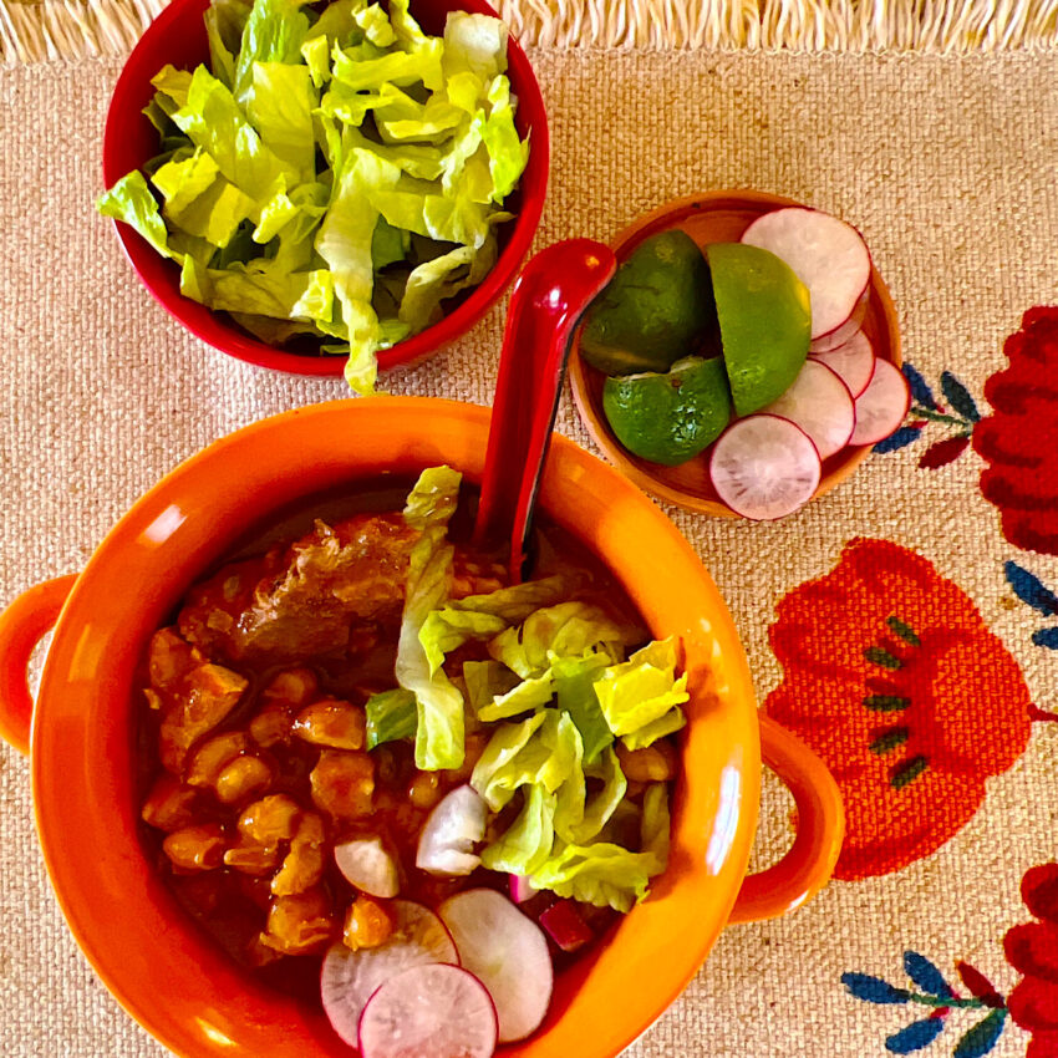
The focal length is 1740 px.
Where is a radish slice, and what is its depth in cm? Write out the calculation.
Location: (503, 956)
Endpoints: (468, 889), (538, 1025)
Span in pixels = √((538 − 468)² + (1025 − 889)²) = 153 px
Physical span ≈ 4.3 cm
Distance = focal length × physical span ÷ span in pixels = 1740 × 4.3 ÷ 153 = 48.9 cm
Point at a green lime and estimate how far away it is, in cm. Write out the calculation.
Location: (758, 323)
Endpoints: (746, 244), (769, 403)
Span in pixels = √((769 − 746)² + (403 − 244)²) = 161 px
Physical span ≈ 4.8 cm
Distance = focal length × physical span ÷ span in pixels = 1740 × 4.8 ÷ 161 = 51.9 cm
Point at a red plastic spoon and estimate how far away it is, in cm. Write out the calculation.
Location: (534, 386)
Endpoints: (512, 580), (569, 239)
Span in pixels = √((569 − 512)² + (580 − 239)²) = 346 px
Physical span ≈ 8.7 cm
Distance = focal length × physical span ÷ span in pixels = 1740 × 8.7 ÷ 346 = 43.8 cm
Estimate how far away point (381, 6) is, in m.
0.540
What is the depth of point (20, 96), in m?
0.573
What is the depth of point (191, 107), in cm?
52.3
